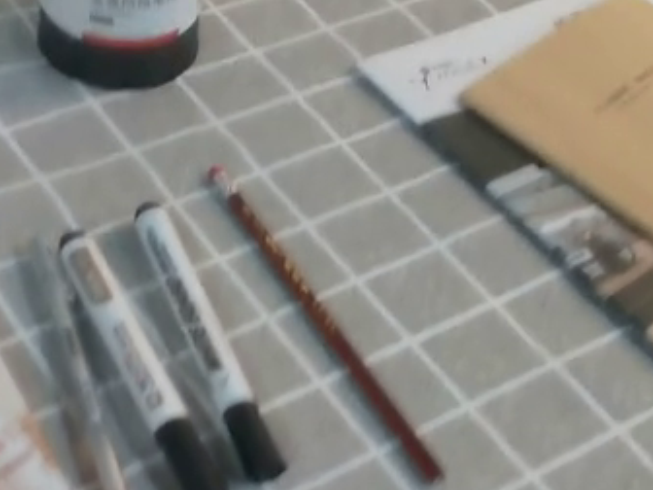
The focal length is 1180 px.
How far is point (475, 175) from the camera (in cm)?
51.4
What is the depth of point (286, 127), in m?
0.523
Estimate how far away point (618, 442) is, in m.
0.428
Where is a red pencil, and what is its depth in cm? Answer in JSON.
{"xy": [424, 461], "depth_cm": 41.3}
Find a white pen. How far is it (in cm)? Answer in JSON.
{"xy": [146, 384], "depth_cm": 41.5}
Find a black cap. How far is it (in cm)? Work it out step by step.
Location: (263, 463)
Edge pixels: (234, 405), (271, 480)
Apparent size = √((271 − 234)² + (480 − 405)²) = 84 px
True size ≈ 3.0 cm
Depth = focal length × true size / apparent size = 1180 × 3.0 / 84 = 42.1 cm
